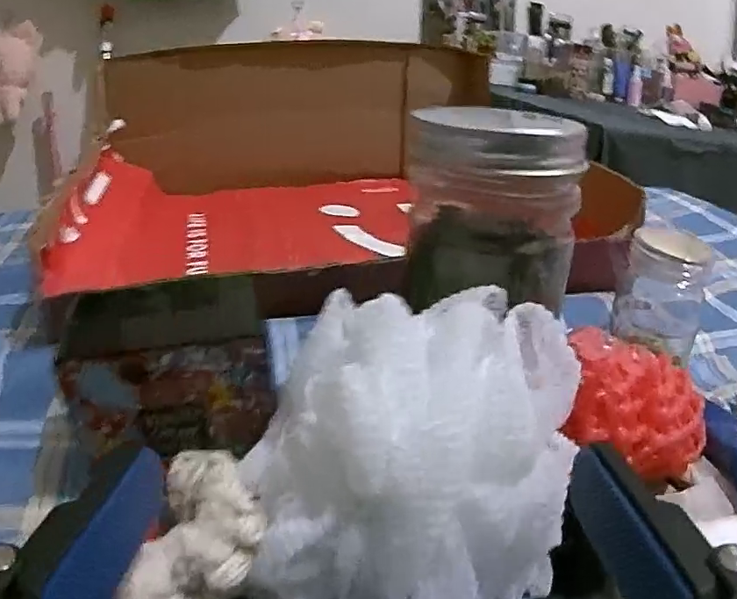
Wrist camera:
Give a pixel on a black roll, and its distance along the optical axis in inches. I don't see the black roll anywhere in the frame.
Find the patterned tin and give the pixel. 170,391
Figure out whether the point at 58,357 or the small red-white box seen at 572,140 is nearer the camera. I can't answer that: there isn't a small red-white box in the photo.
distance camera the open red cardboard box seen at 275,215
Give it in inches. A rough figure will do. 17 inches
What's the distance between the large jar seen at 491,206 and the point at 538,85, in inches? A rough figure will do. 52 inches
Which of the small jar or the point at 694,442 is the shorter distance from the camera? the point at 694,442
